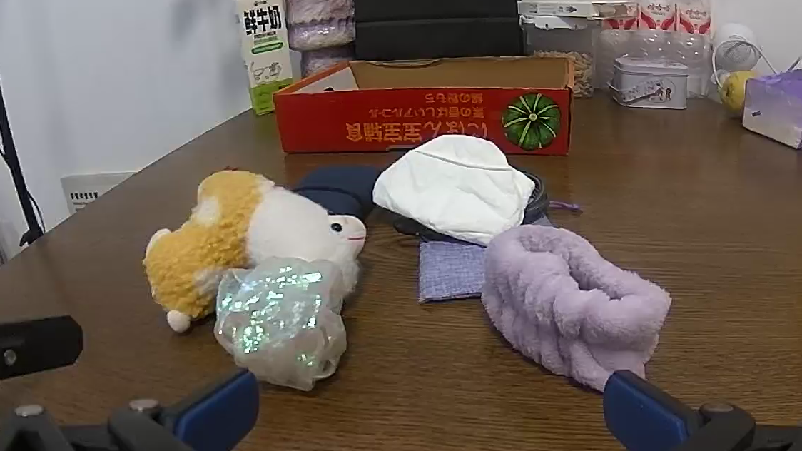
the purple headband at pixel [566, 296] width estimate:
6.0 centimeters
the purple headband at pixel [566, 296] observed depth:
21.5 centimeters
